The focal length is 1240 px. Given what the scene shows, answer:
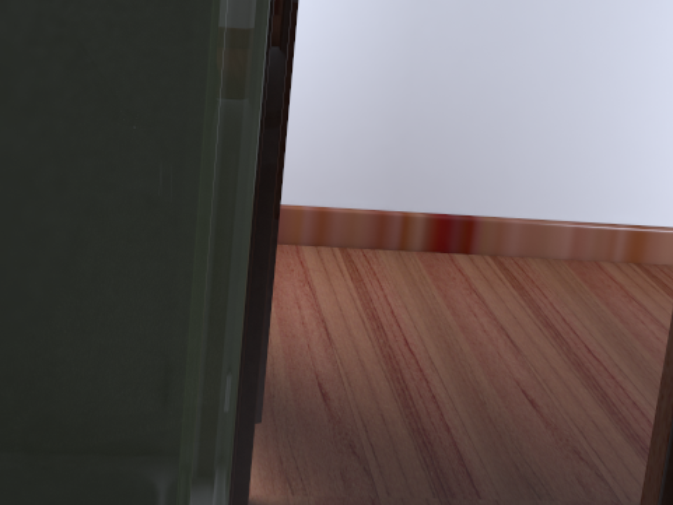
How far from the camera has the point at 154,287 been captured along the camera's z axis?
1010 mm

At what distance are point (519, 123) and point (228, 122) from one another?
2550mm

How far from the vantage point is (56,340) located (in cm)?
101

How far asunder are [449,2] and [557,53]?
1.12ft

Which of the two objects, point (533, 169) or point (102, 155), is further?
point (533, 169)

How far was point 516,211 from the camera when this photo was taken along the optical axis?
139 inches

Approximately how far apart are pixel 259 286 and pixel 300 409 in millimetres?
609

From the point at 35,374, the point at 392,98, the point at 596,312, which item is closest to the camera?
the point at 35,374

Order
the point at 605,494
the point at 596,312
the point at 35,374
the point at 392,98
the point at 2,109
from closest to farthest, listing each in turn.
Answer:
1. the point at 2,109
2. the point at 35,374
3. the point at 605,494
4. the point at 596,312
5. the point at 392,98

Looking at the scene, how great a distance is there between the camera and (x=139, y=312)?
1015 millimetres

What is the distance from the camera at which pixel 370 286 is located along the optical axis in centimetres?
318

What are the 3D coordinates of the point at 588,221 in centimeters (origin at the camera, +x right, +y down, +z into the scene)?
(73, -9, 356)

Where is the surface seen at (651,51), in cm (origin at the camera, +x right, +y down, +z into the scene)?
(88, -56, 342)

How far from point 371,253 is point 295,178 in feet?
0.97

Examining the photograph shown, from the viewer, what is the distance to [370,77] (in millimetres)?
3350

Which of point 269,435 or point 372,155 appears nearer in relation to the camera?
point 269,435

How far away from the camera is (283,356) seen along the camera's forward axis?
2.69 metres

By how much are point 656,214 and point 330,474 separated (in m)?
1.74

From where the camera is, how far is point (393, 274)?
3285 millimetres

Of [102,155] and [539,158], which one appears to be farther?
[539,158]

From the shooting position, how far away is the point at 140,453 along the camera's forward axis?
105 cm

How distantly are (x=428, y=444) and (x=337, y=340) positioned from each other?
20.1 inches

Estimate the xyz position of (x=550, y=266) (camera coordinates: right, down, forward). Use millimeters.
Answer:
(602, 39, 3487)
